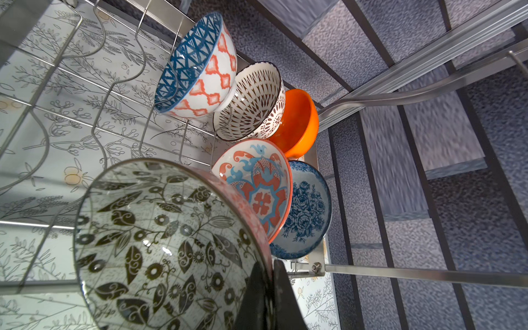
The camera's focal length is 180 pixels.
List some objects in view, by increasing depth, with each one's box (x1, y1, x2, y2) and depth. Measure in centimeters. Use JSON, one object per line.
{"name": "blue and red patterned bowl", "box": [155, 12, 237, 118], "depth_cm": 16.7}
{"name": "blue and red patterned bowl", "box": [212, 139, 293, 243], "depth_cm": 22.9}
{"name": "blue floral bowl", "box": [270, 161, 332, 259], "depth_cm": 26.4}
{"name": "orange bowl", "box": [268, 89, 319, 158], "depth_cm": 26.6}

